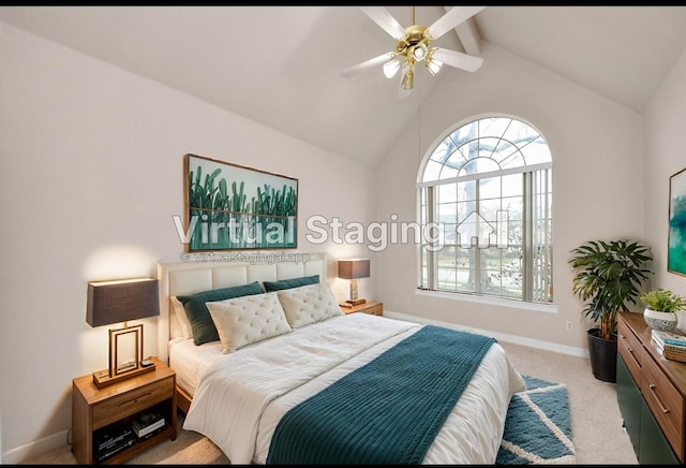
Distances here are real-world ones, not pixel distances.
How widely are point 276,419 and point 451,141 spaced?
4.13 m

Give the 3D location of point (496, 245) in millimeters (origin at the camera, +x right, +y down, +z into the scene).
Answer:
(2059, 151, 4125)

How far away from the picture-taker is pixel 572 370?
3.05 meters

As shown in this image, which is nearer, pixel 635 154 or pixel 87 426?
pixel 87 426

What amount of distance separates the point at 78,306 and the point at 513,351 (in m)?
4.14

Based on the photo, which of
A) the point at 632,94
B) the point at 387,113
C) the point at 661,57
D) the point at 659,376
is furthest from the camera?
the point at 387,113

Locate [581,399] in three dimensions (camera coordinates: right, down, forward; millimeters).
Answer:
(1961, 1361, 2533)

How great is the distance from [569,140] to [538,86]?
0.74 metres

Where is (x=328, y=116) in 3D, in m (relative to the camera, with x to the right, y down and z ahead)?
(-0.17, -1.40, 3.67)

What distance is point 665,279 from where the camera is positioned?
253cm

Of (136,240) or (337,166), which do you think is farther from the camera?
(337,166)

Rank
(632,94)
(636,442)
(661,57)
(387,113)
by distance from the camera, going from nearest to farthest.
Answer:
(636,442) → (661,57) → (632,94) → (387,113)

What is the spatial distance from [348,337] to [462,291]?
254 cm

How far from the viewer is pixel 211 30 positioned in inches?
92.2

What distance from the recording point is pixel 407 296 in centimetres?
474

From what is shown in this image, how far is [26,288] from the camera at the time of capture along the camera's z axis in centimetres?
189

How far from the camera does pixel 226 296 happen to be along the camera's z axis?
262cm

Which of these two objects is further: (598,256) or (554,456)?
(598,256)

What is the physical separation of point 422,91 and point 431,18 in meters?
1.08

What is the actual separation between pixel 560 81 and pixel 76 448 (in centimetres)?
536

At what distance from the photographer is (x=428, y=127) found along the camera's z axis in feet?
14.8

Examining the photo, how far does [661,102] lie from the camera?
8.39ft

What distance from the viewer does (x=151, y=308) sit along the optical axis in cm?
210
